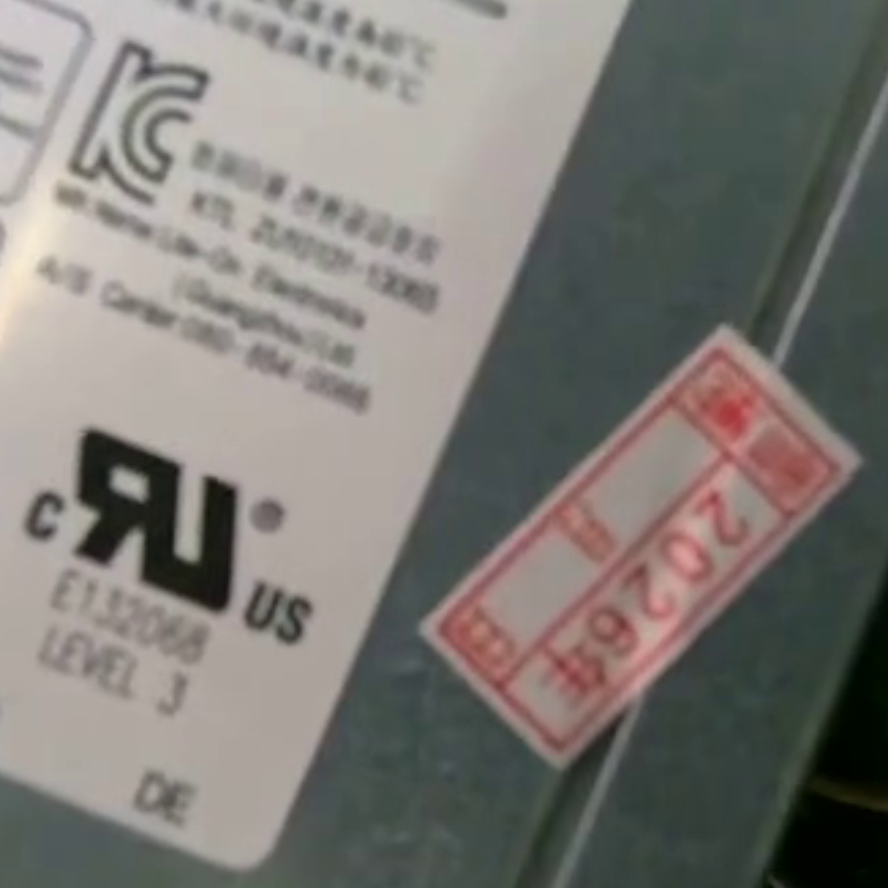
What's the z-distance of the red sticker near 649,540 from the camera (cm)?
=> 3.7
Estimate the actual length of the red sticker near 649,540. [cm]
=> 1.5
